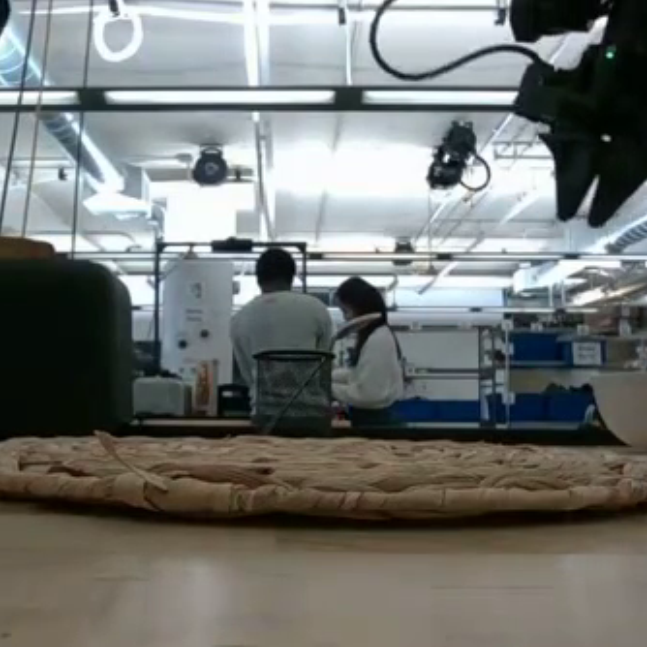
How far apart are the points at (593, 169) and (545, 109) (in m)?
0.072
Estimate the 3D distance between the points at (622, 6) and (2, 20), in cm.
47.2
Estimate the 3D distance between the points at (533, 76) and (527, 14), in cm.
5.0
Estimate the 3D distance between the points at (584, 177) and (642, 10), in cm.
12.8
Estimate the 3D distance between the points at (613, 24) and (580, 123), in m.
0.100
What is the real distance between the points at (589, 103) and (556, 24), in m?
0.109
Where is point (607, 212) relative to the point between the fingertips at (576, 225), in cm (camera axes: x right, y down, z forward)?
2.5, -1.1, -0.4
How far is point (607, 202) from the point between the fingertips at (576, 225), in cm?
3.3
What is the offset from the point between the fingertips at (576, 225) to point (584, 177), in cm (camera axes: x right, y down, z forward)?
-1.5, -3.1, -4.4
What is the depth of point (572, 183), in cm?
52.5
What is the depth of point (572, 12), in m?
0.519
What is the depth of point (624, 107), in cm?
49.7
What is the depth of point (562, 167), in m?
0.534
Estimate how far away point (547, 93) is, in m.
0.479
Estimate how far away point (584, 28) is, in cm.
54.3
